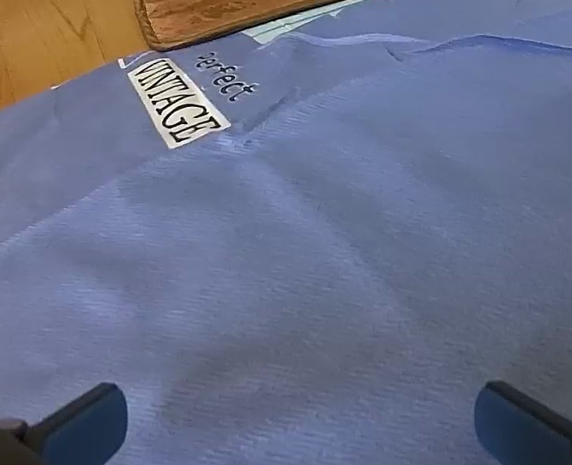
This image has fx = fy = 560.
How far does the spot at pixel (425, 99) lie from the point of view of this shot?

10.8 in

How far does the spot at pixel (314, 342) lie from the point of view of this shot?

6.9 in

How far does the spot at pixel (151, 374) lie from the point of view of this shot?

6.9 in

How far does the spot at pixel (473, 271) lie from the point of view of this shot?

7.3 in

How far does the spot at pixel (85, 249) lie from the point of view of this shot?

9.1 in

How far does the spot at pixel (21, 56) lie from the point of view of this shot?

17.8 in

